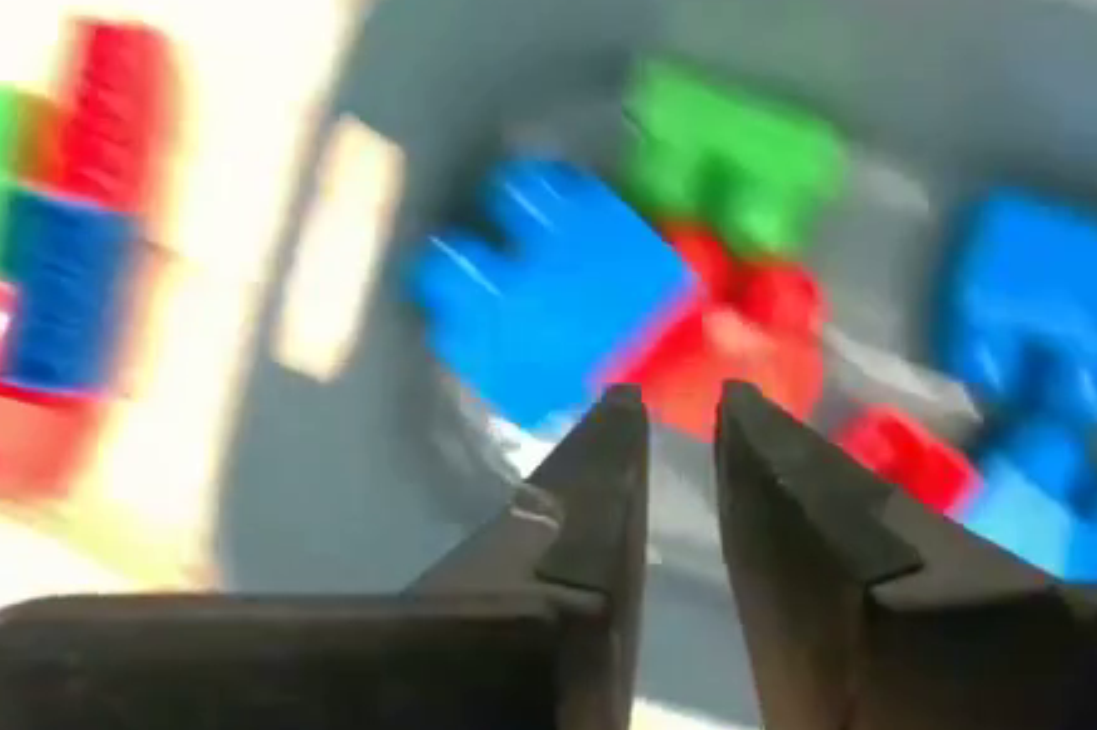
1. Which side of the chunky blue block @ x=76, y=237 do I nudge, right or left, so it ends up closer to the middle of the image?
left
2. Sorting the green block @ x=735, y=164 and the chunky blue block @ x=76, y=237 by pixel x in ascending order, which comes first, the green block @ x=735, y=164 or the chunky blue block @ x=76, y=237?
the chunky blue block
